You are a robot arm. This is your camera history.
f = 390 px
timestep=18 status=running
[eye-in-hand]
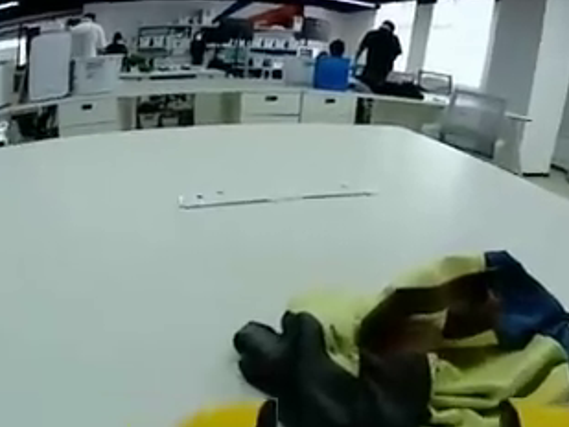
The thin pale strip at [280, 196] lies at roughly 0.56 metres from the camera.
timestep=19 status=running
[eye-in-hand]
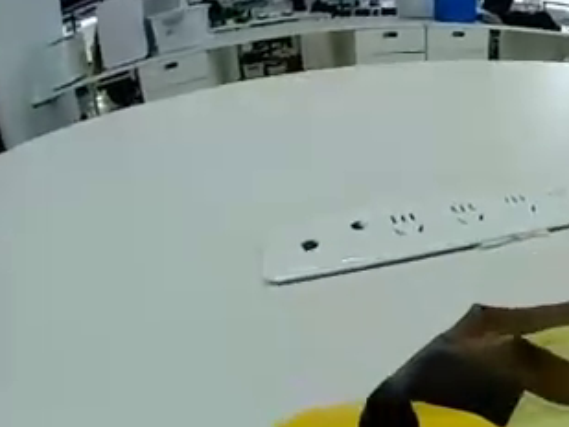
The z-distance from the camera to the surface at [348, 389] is 0.14 metres.
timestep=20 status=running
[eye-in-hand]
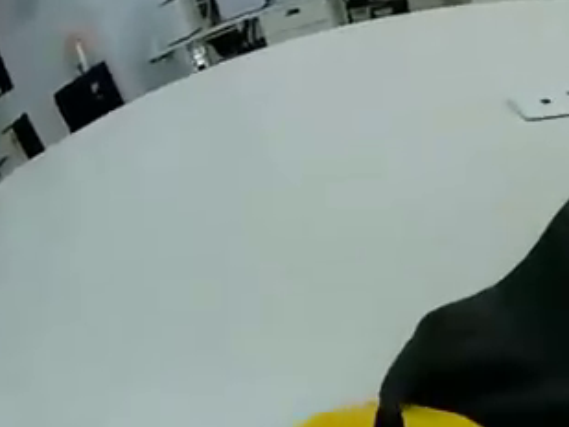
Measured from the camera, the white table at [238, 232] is 0.29 metres away.
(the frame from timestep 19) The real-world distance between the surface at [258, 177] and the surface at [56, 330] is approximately 0.20 metres.
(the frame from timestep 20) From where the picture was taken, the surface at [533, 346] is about 0.12 metres away.
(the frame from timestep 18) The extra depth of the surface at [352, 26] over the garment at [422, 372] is 6.29 metres.
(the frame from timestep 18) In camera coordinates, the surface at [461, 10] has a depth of 5.10 metres.
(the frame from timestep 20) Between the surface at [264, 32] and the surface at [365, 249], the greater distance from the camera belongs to the surface at [264, 32].
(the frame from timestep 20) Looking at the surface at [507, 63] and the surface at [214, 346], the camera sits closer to the surface at [214, 346].
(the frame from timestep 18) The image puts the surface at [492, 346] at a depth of 0.24 metres.
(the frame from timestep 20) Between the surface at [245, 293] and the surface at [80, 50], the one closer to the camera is the surface at [245, 293].
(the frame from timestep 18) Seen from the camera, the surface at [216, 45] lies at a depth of 5.47 metres.
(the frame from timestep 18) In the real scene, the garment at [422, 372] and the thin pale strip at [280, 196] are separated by 0.39 metres, point to point.
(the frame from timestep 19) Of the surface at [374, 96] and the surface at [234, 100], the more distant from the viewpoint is the surface at [234, 100].
